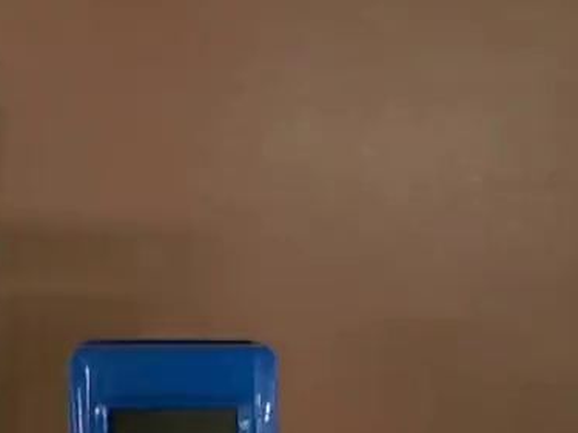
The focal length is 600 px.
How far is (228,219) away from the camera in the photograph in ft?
1.071

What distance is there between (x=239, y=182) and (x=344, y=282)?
80mm

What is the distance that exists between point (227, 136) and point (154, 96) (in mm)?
44

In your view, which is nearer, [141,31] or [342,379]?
[141,31]

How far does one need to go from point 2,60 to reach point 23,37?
0.055ft

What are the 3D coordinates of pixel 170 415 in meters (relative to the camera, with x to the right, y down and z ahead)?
(-0.027, 0.045, 0.129)

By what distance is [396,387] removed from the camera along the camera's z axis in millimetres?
343

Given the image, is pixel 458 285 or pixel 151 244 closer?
pixel 151 244

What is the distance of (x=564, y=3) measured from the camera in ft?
1.143

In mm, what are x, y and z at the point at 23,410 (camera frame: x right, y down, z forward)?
(-149, 109, 313)

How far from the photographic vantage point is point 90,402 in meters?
0.127

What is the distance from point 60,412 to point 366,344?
0.177m

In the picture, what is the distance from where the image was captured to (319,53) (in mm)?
331

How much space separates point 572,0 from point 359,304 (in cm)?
19.7

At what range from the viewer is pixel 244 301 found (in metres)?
0.329

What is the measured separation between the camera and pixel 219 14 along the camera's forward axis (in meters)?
0.322

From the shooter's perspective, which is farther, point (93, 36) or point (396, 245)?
point (396, 245)

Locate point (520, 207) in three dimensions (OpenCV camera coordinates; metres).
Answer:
(0.126, -0.004, 0.349)

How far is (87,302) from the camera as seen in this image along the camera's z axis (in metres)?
0.316

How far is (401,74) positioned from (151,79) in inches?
5.26

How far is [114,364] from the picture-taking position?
13.0 cm
